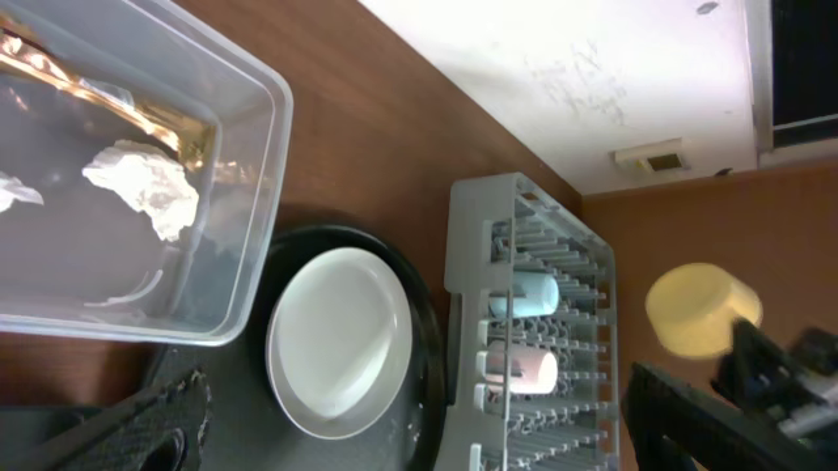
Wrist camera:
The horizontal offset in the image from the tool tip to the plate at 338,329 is 8.5 cm to the left.
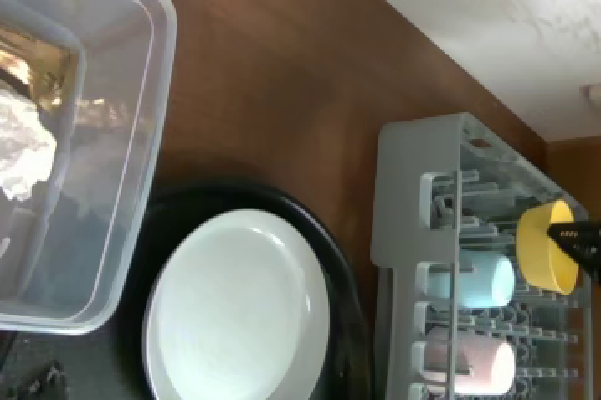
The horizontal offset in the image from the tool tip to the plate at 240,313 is 8.2 cm to the left.
